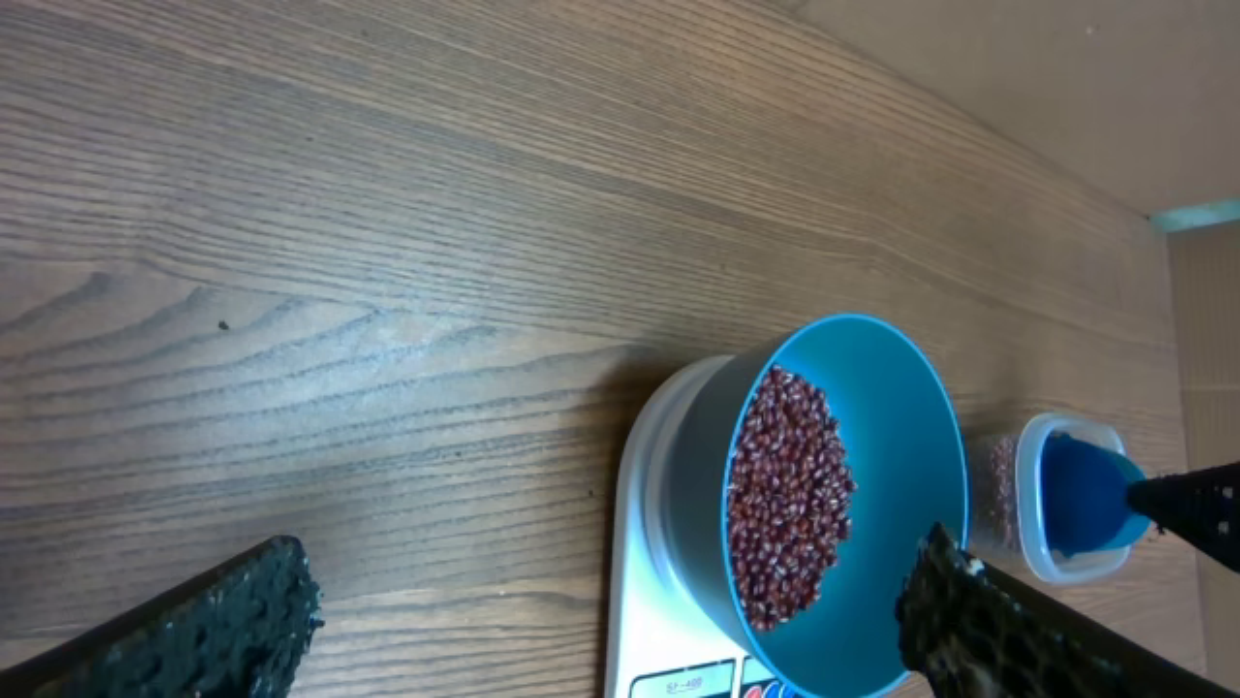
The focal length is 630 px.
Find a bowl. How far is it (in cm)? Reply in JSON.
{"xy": [828, 652], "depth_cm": 29.9}
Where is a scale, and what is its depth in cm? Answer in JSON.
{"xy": [673, 658], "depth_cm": 31.1}
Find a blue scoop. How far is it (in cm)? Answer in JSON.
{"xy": [1091, 522], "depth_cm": 46.3}
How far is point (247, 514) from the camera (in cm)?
23.7
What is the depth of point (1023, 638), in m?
0.073
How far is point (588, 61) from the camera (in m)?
0.344
